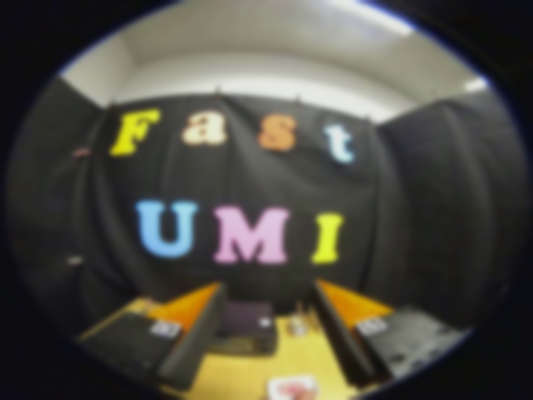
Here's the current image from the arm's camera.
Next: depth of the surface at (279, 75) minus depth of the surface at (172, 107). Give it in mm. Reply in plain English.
The surface at (279, 75) is 181 mm farther back.
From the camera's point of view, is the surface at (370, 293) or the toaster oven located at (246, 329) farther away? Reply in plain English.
The surface at (370, 293) is the more distant one.
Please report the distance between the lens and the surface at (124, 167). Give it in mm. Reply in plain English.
Close to 715 mm.
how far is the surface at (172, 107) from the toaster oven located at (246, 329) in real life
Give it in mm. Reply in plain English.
Straight line: 1263 mm.
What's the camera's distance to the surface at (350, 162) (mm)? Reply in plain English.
I'd estimate 941 mm.
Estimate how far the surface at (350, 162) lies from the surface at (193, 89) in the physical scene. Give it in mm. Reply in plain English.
roughly 1107 mm
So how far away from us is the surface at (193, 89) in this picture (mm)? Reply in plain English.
Around 840 mm.
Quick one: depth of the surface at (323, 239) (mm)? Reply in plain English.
About 870 mm.
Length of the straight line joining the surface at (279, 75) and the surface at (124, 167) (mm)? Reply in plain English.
roughly 1194 mm
